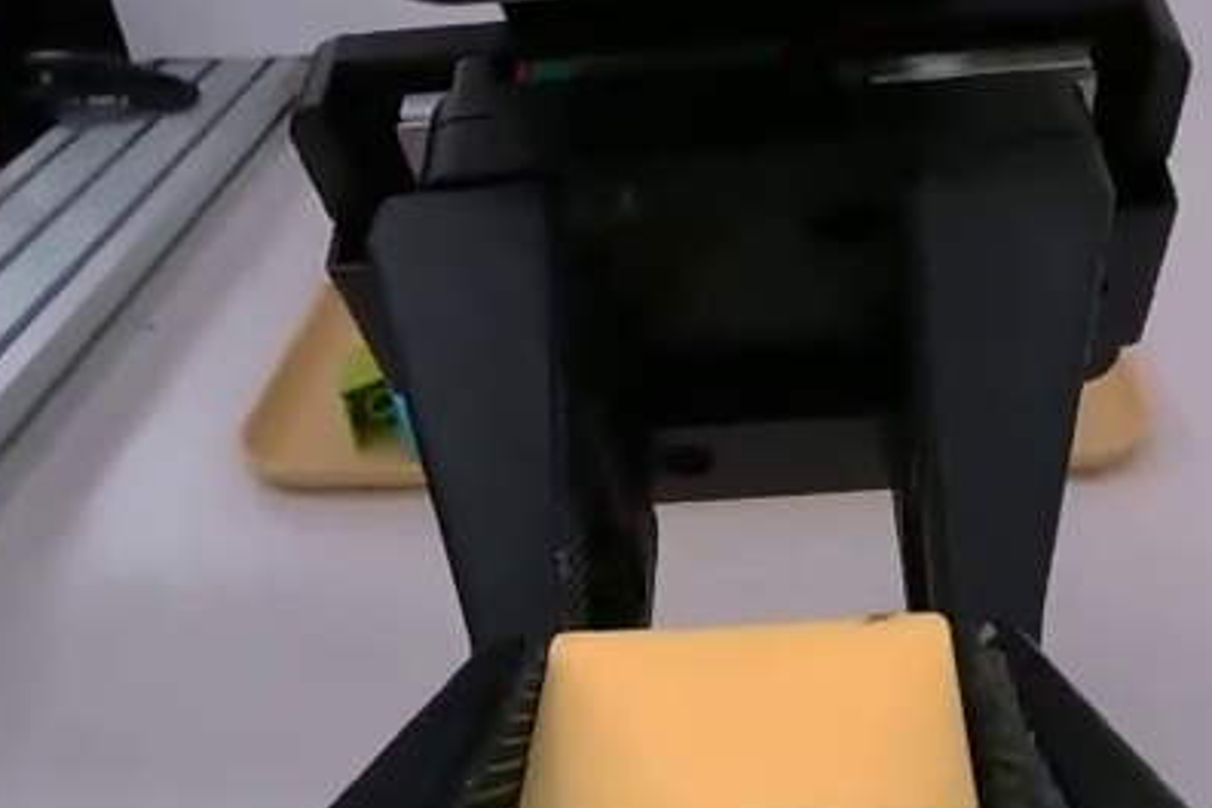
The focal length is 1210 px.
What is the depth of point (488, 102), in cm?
13.4
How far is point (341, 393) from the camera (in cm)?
49.8
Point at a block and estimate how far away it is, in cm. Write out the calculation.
Pixel: (751, 806)
Endpoints: (524, 795), (974, 795)
Span in the image = 974 - 524 = 450 px
Physical span ≈ 3.0 cm
Depth = focal length · physical span / span in the image = 1210 · 3.0 / 450 = 8.1 cm
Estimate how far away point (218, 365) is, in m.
0.57
